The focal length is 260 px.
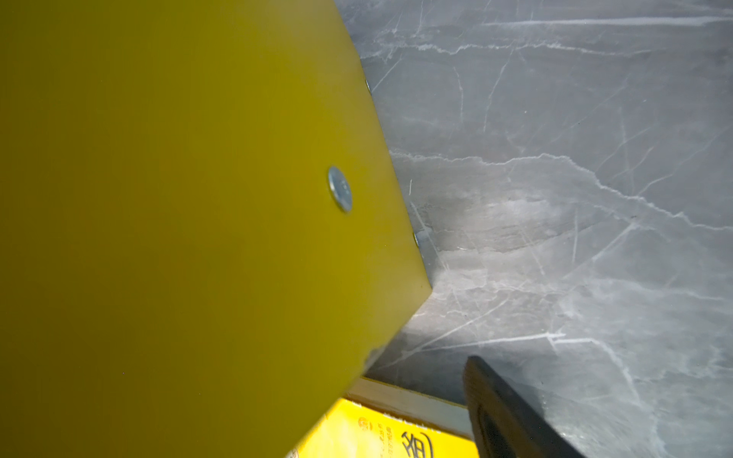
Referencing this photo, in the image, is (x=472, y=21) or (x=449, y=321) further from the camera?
(x=472, y=21)

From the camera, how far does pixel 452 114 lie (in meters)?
0.194

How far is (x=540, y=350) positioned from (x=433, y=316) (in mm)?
63

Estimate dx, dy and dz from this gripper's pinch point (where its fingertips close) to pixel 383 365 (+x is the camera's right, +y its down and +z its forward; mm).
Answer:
(20, 48, 93)

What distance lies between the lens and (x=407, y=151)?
0.203m

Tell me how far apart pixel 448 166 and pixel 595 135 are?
88mm

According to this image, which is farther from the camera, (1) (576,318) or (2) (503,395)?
(1) (576,318)

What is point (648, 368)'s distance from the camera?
0.138m

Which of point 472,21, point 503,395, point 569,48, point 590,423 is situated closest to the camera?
point 503,395

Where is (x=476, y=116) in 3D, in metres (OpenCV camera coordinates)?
(0.087, -0.073, 0.188)

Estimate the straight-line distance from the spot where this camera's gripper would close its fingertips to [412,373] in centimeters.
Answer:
10.6

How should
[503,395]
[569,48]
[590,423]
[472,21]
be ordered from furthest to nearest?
[472,21]
[569,48]
[590,423]
[503,395]

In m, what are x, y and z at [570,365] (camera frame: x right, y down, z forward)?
(0.124, 0.078, 0.150)

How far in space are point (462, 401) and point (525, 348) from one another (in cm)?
5.1

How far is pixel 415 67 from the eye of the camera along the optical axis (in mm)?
210

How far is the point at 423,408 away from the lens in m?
0.148

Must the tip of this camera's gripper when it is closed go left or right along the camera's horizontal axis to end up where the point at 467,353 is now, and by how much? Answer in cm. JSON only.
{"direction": "right", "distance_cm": 7.3}

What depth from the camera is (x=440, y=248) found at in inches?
7.25

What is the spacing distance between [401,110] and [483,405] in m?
0.190

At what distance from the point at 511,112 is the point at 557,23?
0.212ft

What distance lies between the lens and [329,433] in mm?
160

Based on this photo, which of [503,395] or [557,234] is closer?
[503,395]

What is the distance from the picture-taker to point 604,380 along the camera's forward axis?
5.66 inches

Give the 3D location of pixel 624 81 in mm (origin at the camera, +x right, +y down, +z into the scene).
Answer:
(166, -82, 159)

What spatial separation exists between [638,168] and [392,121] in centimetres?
15.7

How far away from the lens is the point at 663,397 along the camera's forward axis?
135 millimetres

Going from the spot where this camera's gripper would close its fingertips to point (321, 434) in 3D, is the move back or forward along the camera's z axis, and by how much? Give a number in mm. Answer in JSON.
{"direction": "forward", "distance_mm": 67}
